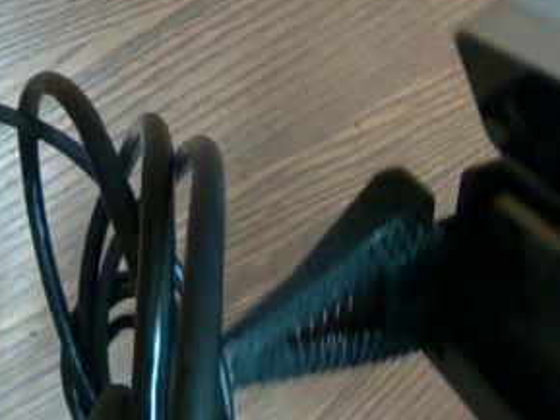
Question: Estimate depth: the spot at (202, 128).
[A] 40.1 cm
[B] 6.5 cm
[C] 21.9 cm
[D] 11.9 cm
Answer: [A] 40.1 cm

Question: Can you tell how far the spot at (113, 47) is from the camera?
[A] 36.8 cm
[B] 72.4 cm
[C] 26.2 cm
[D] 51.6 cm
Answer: [A] 36.8 cm

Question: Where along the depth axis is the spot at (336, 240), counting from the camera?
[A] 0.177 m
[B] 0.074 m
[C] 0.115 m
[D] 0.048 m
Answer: [A] 0.177 m

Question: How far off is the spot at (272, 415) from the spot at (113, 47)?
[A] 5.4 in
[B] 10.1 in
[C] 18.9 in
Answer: [B] 10.1 in

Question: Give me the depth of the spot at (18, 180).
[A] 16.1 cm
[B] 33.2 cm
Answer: [B] 33.2 cm

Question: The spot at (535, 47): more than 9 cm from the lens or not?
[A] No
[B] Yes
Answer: [B] Yes

